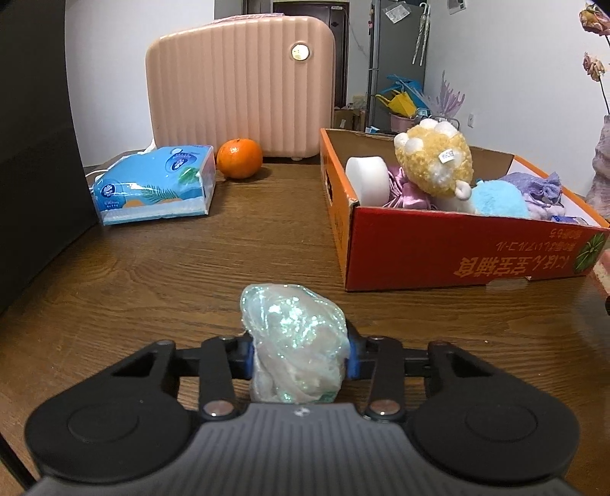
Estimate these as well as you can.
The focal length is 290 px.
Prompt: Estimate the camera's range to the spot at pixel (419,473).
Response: approximately 1.5 in

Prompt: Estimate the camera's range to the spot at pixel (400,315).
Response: approximately 7.5 in

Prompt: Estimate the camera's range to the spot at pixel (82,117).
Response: approximately 91.8 in

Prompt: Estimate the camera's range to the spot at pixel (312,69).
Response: approximately 13.4 in

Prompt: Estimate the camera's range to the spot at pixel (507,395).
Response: approximately 2.1 in

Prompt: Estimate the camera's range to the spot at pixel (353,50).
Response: approximately 140.1 in

